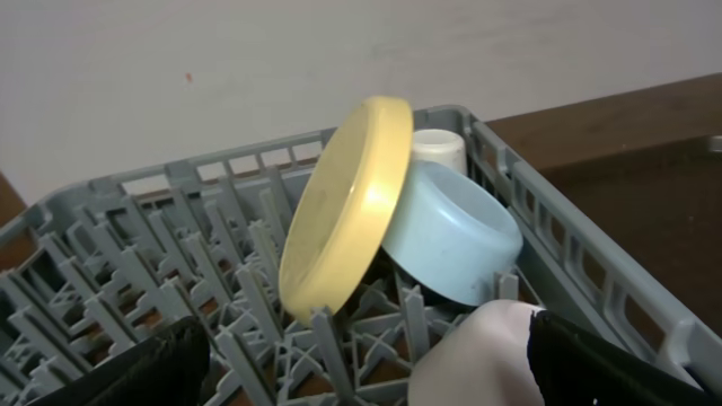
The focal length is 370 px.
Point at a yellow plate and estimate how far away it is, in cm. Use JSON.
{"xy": [342, 219], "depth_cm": 20.6}
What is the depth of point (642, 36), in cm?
56.5
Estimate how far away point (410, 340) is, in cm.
21.7
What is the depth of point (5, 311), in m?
0.34
